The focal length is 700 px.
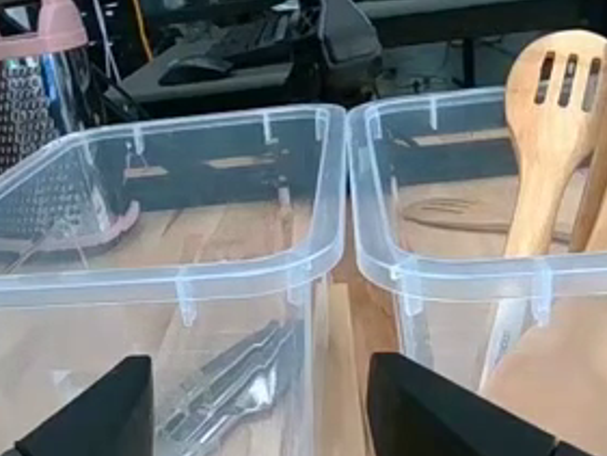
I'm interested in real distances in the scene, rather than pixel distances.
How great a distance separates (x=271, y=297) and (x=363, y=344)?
0.839 feet

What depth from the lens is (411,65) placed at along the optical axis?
1251 mm

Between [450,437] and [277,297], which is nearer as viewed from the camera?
[450,437]

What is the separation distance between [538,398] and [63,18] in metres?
0.549

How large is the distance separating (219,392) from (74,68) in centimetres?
50.7

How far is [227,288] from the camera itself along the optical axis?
0.671 ft

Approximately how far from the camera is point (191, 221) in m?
0.453

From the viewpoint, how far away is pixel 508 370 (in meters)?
0.216

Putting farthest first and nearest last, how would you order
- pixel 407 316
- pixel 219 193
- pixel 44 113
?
1. pixel 44 113
2. pixel 219 193
3. pixel 407 316

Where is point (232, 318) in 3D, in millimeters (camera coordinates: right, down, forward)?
(-22, 28, 212)

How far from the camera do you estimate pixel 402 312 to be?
207mm

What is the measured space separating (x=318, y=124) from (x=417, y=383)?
1.070 feet

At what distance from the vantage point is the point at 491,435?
0.259 ft

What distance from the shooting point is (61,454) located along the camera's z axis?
0.069 meters

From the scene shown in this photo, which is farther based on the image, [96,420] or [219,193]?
[219,193]

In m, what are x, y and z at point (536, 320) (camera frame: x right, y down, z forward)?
(0.063, 0.026, 0.204)

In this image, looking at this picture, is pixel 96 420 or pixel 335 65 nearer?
pixel 96 420

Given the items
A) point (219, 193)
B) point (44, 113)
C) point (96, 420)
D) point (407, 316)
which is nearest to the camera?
point (96, 420)

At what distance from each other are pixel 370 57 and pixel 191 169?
0.346m

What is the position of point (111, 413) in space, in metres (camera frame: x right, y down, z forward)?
(-0.023, 0.022, 0.080)

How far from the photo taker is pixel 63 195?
1.349 feet

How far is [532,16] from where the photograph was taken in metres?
1.184
